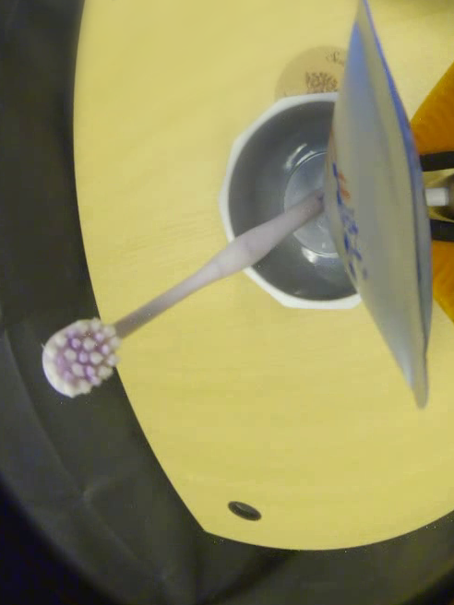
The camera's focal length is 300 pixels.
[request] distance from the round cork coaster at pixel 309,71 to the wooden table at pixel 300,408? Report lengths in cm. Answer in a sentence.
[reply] The distance is about 27.8 centimetres.
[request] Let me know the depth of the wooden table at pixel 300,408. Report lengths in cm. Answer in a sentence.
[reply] The wooden table at pixel 300,408 sits about 24.9 centimetres away.
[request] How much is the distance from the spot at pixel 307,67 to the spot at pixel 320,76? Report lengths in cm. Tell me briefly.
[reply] roughly 1.3 centimetres
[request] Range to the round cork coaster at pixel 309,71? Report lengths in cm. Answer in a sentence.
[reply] It's roughly 15.0 centimetres from the lens.
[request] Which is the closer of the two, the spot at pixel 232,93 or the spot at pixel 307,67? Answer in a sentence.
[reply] The spot at pixel 307,67 is in front.
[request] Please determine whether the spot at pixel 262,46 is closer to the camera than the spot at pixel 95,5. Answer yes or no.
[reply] yes
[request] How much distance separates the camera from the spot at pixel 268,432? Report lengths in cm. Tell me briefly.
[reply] About 28.1 centimetres from the camera.
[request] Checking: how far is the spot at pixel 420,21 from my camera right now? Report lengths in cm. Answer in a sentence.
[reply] Its depth is about 8.7 centimetres.
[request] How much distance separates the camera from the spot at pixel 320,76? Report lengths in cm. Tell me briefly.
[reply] Somewhere near 14.8 centimetres.
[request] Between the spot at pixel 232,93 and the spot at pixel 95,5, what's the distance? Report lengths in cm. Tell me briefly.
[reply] approx 40.1 centimetres
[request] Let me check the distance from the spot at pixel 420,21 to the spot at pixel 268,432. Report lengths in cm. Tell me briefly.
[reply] Around 39.6 centimetres.
